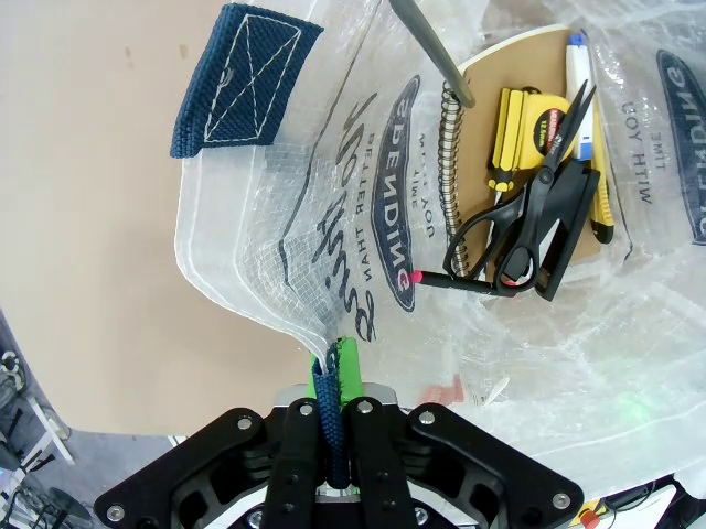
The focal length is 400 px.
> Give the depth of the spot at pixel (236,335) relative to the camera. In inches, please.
Around 14.6 in.
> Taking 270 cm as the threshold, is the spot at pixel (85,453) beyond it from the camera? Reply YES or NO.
NO.
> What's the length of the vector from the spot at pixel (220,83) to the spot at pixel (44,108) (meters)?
Around 0.353 m.
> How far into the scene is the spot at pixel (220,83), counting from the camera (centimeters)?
Around 9.2 cm.
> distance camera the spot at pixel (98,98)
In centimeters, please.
Around 29.5 cm.
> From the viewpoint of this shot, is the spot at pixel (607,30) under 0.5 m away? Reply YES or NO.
YES.
